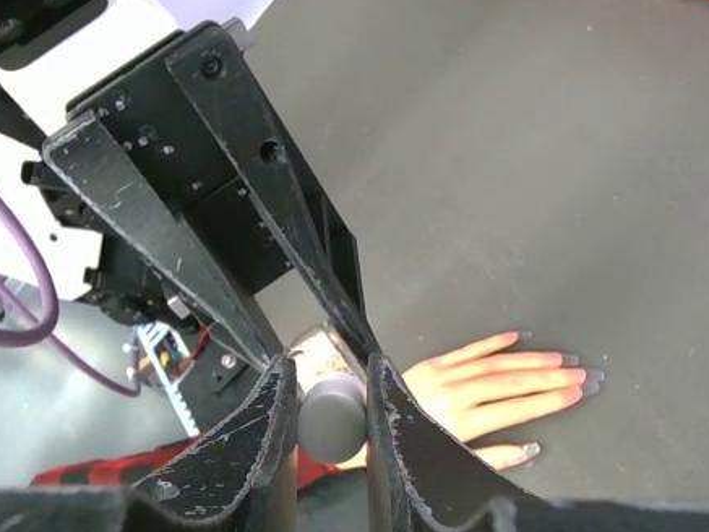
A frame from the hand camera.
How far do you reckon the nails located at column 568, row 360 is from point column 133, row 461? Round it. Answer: 38 cm
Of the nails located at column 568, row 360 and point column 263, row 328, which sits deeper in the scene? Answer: the nails located at column 568, row 360
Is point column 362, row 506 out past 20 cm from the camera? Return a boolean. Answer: true
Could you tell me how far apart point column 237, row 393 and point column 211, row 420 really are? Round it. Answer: 4 cm
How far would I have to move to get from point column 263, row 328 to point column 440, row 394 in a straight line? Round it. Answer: 27 cm
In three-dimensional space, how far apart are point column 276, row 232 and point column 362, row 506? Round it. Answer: 34 cm
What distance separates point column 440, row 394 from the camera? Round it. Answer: 45 cm
